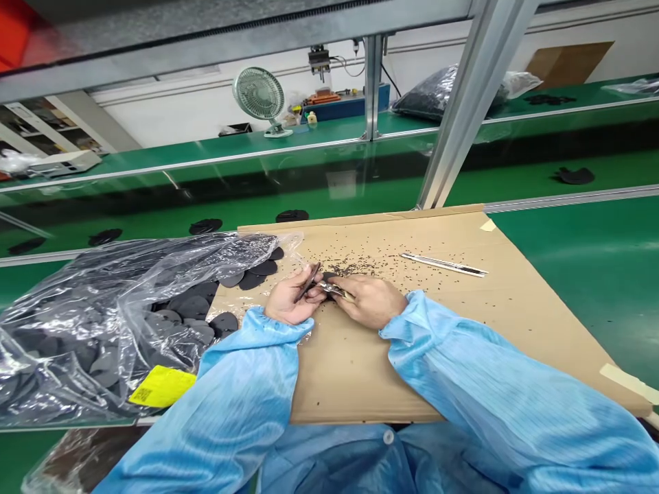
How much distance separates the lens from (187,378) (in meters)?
0.286

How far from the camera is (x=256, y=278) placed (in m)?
0.420

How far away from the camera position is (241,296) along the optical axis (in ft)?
1.298

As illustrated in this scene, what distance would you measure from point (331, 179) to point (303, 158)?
232mm

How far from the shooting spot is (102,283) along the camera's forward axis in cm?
40.0

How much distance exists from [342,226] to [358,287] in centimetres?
24.3

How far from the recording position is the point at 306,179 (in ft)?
4.640

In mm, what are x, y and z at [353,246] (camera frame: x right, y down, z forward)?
(49, 0, 450)

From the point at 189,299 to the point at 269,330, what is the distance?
21.8 centimetres

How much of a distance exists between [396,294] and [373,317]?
0.052 metres

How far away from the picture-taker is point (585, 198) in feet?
1.508

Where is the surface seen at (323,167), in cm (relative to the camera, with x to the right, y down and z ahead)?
(-3.9, -68.1, 138.2)

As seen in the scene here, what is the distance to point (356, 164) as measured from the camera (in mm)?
1544

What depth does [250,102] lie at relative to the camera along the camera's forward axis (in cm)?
88.8

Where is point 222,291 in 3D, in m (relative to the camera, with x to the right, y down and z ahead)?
(-0.203, 0.112, 0.404)

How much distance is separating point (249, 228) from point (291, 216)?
11.3 centimetres

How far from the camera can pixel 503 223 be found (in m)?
0.446
